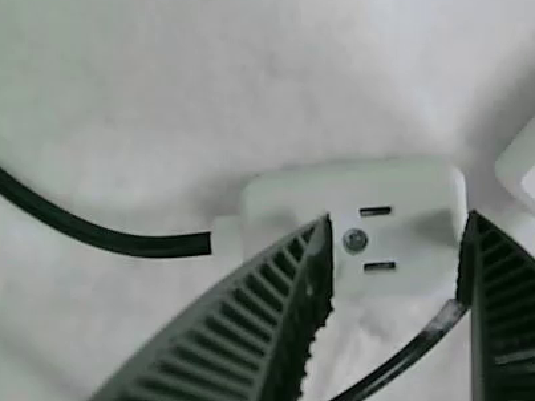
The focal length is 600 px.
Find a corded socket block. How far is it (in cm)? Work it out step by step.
Pixel: (398, 211)
Edge pixels: (351, 163), (357, 296)
Apparent span = sqrt((357 - 351)**2 + (296 - 163)**2) = 133 px
Actual span ~ 2.8 cm
Distance = focal length * actual span / apparent span = 600 * 2.8 / 133 = 12.6 cm
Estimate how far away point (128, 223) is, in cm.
14.0
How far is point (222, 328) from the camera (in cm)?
9.0
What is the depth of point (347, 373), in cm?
14.8
